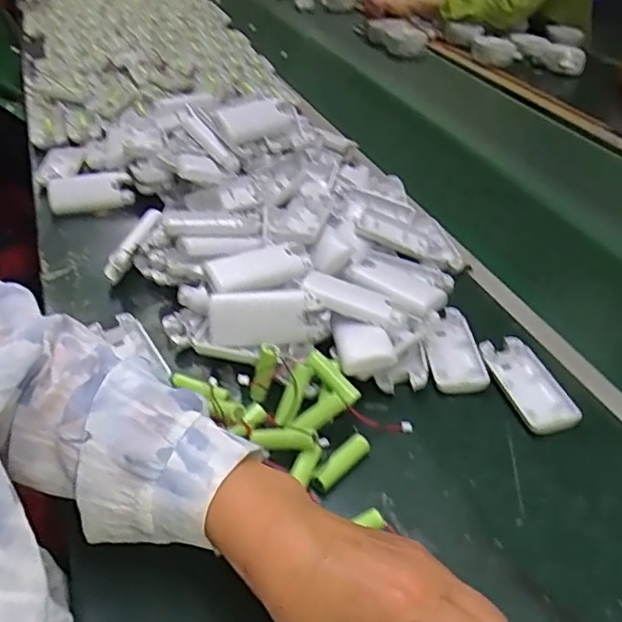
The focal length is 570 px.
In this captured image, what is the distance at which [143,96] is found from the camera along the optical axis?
2.810ft

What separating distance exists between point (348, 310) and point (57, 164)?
47.8 cm

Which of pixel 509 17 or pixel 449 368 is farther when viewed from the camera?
pixel 509 17

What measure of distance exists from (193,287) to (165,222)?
10.5 centimetres

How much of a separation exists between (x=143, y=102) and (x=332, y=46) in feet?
1.75

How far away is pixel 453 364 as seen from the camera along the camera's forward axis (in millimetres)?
485

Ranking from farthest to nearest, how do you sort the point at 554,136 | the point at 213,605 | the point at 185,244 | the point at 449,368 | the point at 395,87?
the point at 395,87 → the point at 554,136 → the point at 185,244 → the point at 449,368 → the point at 213,605

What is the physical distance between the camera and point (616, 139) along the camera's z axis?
0.88 metres

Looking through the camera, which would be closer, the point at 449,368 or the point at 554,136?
the point at 449,368

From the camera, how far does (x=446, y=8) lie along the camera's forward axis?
1145mm

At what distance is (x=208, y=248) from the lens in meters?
0.54

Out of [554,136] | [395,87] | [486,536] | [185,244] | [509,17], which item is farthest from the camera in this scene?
[509,17]

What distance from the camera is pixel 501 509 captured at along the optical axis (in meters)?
0.39

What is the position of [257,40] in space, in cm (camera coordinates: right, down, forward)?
(-10.0, -50.6, 106.3)

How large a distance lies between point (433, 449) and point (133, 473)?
22.2 cm

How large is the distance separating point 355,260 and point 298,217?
0.09 meters

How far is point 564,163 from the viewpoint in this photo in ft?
2.76

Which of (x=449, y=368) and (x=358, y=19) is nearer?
(x=449, y=368)

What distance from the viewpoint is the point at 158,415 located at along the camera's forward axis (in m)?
0.33

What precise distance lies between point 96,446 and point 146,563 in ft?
0.29

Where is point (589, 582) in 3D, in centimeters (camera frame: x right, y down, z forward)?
(17.6, 17.2, 34.9)

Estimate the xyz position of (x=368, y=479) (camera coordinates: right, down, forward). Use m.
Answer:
(0.041, 0.121, 0.405)

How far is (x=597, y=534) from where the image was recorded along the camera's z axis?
14.72 inches
